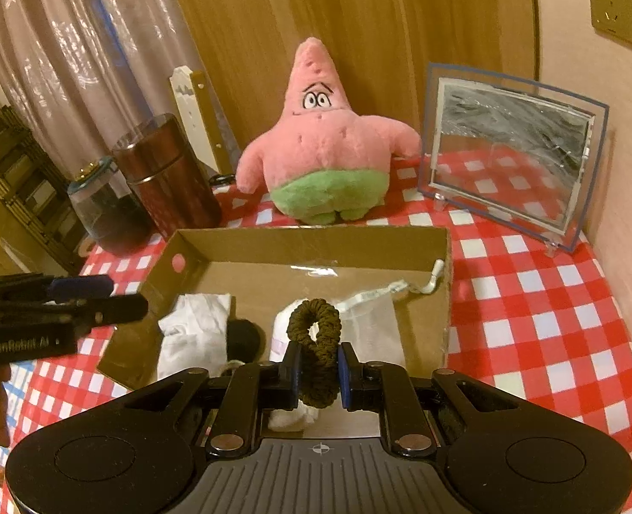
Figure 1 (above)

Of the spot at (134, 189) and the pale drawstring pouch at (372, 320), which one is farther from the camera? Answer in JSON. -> {"estimate": "spot at (134, 189)"}
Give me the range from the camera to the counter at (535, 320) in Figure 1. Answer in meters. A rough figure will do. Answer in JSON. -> {"estimate_m": 0.25}
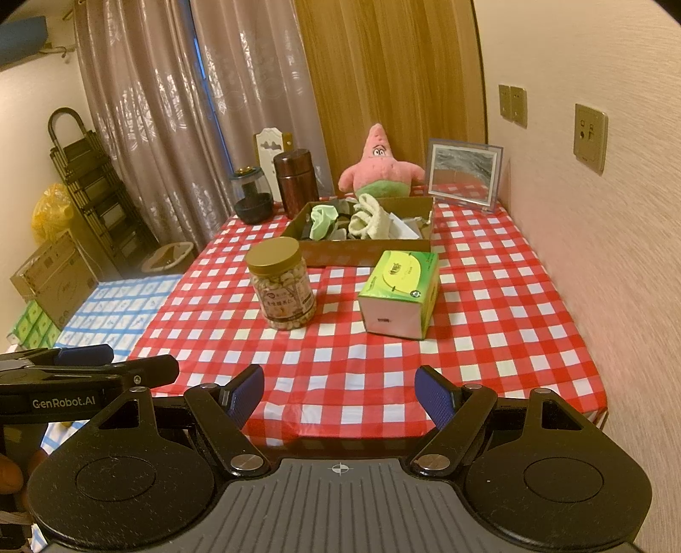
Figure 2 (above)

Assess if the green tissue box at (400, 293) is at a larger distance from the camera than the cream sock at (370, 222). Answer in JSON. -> {"estimate": false}
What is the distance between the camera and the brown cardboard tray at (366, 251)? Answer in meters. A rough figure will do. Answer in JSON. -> {"estimate_m": 0.63}
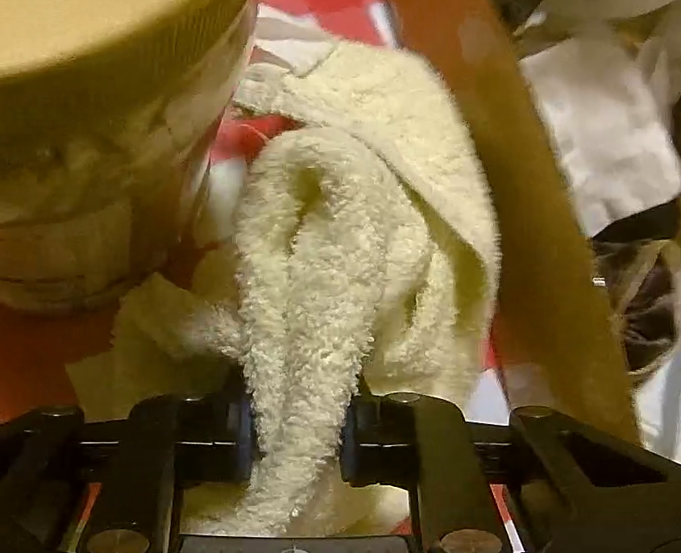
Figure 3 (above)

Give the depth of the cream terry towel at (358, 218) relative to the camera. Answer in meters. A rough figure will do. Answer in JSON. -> {"estimate_m": 0.11}
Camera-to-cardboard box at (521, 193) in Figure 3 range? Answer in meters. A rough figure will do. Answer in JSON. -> {"estimate_m": 0.16}
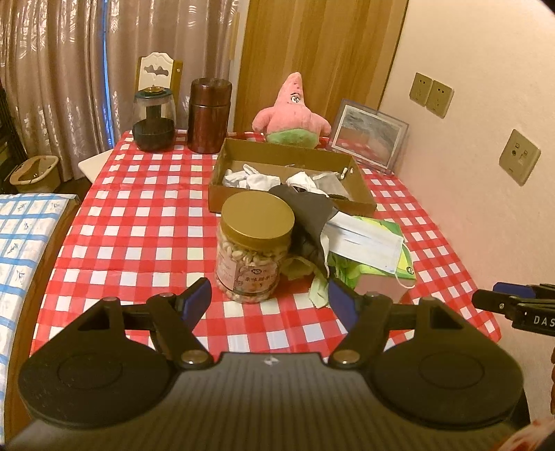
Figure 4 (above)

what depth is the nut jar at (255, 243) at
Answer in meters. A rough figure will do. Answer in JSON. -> {"estimate_m": 0.29}
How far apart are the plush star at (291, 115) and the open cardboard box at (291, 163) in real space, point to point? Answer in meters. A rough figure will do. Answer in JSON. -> {"estimate_m": 0.13}
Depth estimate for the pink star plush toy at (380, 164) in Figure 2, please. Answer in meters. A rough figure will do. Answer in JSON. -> {"estimate_m": 0.79}
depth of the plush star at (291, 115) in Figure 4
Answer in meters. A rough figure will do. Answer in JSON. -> {"estimate_m": 0.65}
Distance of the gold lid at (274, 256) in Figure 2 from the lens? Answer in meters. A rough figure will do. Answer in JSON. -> {"estimate_m": 0.49}
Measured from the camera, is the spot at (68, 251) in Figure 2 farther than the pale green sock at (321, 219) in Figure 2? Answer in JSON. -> {"estimate": true}
